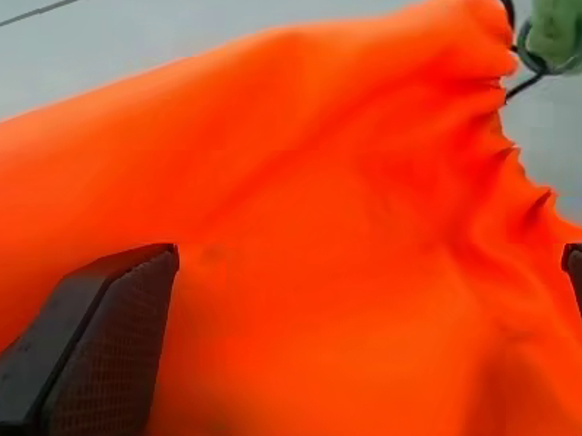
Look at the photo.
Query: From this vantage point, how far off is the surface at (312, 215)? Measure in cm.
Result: I'd say 12.4 cm.
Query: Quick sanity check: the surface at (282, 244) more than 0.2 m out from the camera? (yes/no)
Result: No.
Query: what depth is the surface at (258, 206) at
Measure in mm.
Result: The depth is 119 mm.
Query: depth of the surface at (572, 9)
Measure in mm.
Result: Approximately 181 mm.
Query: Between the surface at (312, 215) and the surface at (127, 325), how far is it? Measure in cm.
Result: Somewhere around 5.4 cm.
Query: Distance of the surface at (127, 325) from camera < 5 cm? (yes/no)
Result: No.
